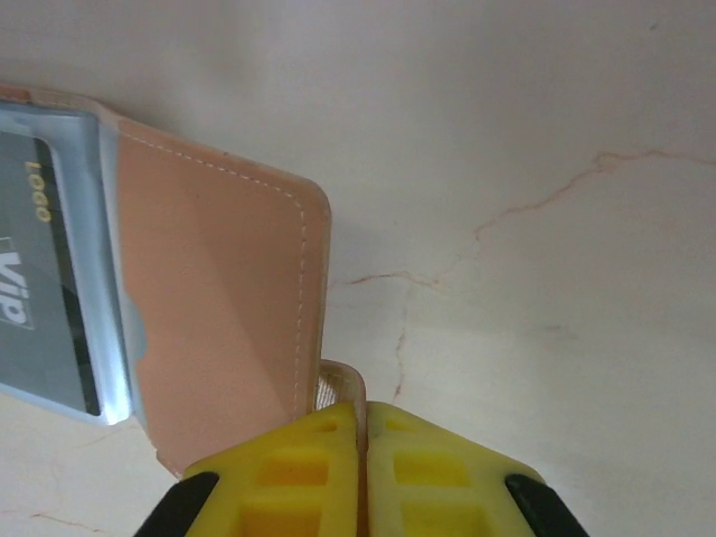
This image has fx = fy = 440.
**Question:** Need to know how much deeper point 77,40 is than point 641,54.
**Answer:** 1.1 inches

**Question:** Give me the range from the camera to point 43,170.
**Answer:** 4.2 inches

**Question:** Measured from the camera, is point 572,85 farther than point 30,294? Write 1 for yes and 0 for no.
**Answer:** 0

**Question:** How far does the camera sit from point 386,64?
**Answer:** 3.6 inches

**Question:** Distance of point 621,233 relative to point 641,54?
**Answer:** 1.3 inches

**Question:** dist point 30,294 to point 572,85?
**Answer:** 5.7 inches

